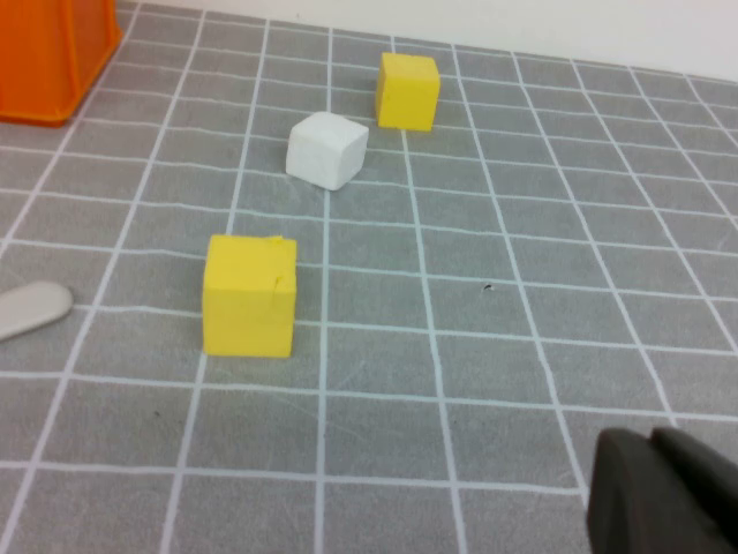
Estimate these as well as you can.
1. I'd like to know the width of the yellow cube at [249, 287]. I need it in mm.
About 34mm, judging by the image.
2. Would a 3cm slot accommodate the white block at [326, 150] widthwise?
nope
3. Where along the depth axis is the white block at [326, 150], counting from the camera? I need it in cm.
About 37cm from the camera.
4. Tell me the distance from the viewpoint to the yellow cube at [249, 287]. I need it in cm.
The depth is 26cm.
